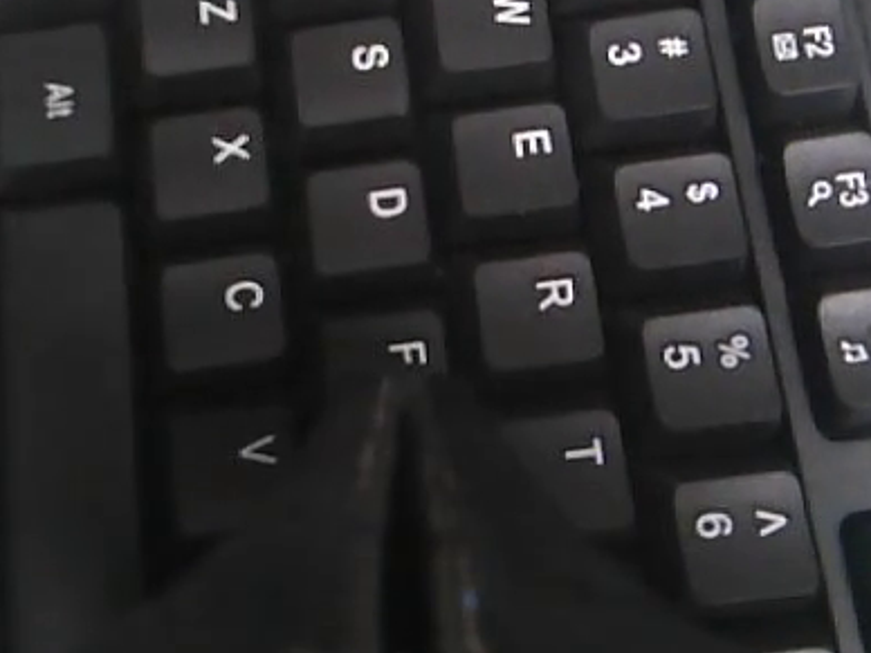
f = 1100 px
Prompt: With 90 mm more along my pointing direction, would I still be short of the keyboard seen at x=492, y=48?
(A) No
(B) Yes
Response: (A)

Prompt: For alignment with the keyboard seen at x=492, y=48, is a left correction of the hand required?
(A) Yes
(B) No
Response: (B)

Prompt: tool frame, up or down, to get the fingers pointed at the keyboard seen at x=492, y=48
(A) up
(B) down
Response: (A)

